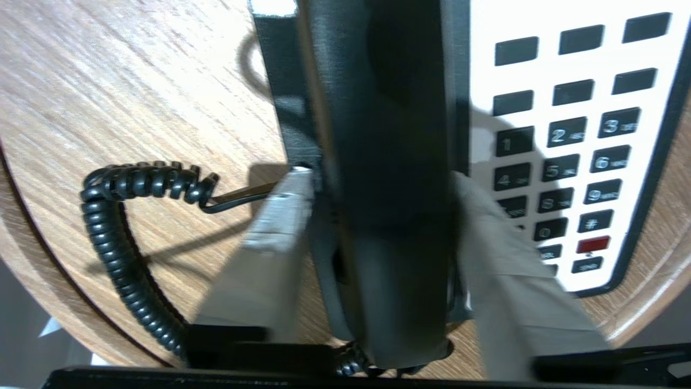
**Camera-to-pixel (243, 312) range?**
approximately 3.2 in

**Camera distance of pixel (605, 84)?**
approximately 5.4 in

**What's farther from the viewpoint: pixel (101, 340) or pixel (112, 87)?**
pixel (101, 340)

**Find the distance between pixel (123, 261) and the camera.**
approximately 7.3 in

